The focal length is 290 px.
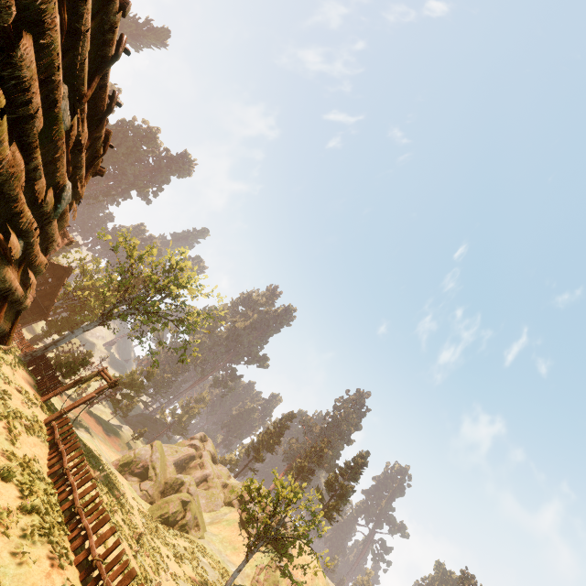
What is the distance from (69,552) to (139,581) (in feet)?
19.3

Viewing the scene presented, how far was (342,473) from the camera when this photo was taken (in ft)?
154

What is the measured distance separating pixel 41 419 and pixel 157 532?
739 inches

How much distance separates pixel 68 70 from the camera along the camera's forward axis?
17.3 ft

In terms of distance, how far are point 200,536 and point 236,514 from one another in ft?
30.8

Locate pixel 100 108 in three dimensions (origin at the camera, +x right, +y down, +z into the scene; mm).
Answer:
(-4890, -4681, 7434)

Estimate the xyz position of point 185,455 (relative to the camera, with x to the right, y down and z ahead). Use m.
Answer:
(-17.05, 25.76, 46.44)

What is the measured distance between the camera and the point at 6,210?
5117 millimetres

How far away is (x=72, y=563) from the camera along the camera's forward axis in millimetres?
9086

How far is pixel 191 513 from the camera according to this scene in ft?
105

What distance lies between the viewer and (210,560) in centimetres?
2758

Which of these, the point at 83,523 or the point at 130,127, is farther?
the point at 130,127

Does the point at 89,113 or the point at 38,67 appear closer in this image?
the point at 38,67

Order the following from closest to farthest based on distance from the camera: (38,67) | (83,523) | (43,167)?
1. (38,67)
2. (43,167)
3. (83,523)

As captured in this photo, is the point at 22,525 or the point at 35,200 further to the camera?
the point at 22,525

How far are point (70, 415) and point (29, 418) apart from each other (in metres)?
27.8

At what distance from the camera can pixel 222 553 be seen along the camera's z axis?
31.7 meters

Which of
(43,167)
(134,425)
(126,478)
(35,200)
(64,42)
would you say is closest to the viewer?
(64,42)

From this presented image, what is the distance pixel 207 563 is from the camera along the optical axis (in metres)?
26.5

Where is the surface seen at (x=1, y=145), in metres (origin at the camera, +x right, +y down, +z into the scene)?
(-3.91, -1.98, 3.92)

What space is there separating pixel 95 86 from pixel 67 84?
0.94m

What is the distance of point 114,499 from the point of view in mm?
19922

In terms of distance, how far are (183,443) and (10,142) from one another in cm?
5748
